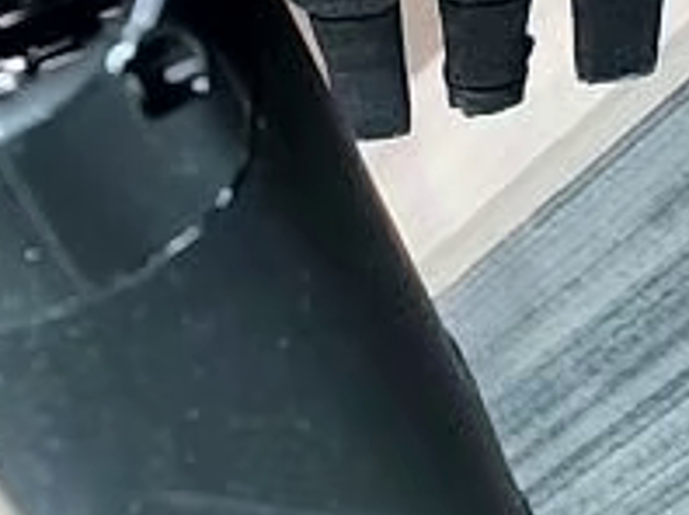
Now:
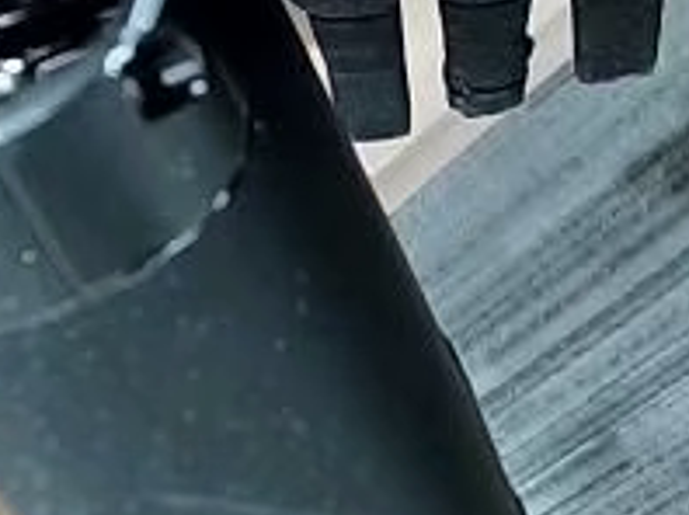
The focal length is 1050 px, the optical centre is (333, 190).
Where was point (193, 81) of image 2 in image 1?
on the gripper
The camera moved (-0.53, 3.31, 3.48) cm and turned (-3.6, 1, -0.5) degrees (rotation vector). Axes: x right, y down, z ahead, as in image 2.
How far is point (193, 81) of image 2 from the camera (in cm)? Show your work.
In image 1: it moves with the camera, so can't triangulate
Depth ≈ 5.2 cm
